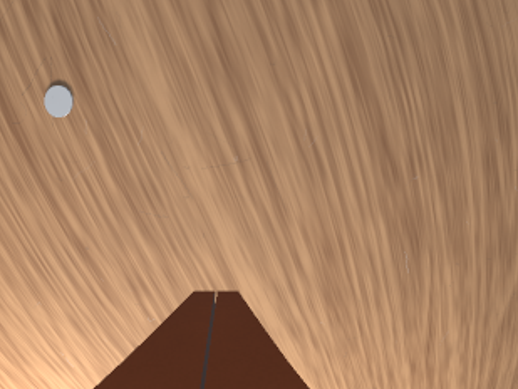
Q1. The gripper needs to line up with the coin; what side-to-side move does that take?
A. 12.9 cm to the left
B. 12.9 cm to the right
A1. A.

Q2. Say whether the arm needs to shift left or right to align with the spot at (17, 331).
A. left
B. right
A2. A.

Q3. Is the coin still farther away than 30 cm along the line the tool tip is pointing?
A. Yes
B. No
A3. B.

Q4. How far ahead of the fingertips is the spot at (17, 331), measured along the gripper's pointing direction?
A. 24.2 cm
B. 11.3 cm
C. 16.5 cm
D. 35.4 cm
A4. C.

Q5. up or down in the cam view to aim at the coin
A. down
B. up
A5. B.

